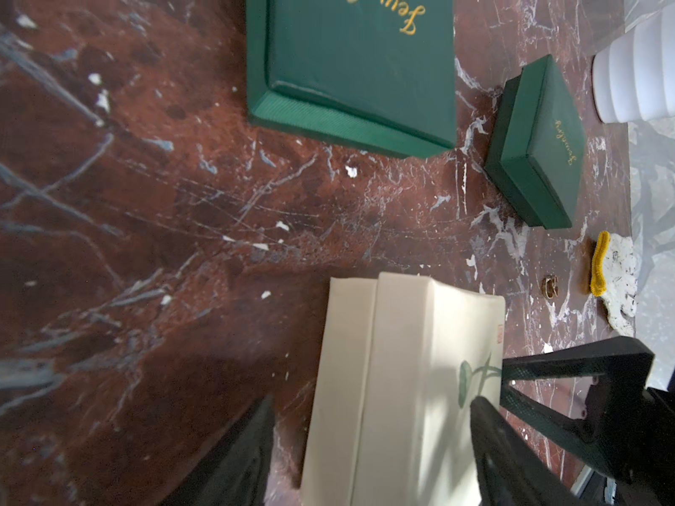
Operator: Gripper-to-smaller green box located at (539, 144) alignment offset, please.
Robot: 10.6cm right, 6.3cm up
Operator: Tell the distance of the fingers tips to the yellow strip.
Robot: 38.4cm
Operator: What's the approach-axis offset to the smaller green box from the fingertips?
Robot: 12.8cm
